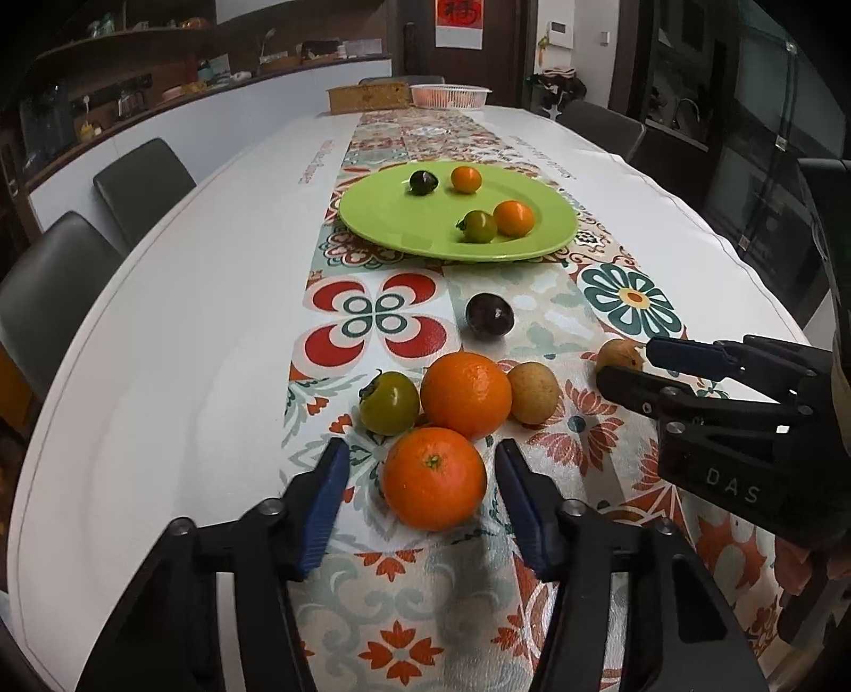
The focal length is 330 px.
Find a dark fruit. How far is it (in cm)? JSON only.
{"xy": [489, 313], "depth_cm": 17.4}
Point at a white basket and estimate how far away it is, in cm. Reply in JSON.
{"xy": [441, 97], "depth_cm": 76.8}
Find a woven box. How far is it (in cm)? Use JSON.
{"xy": [388, 95], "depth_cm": 76.5}
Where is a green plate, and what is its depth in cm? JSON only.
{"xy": [379, 207], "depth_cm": 27.8}
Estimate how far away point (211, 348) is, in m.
0.186
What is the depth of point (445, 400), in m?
0.128
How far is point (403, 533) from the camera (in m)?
0.123
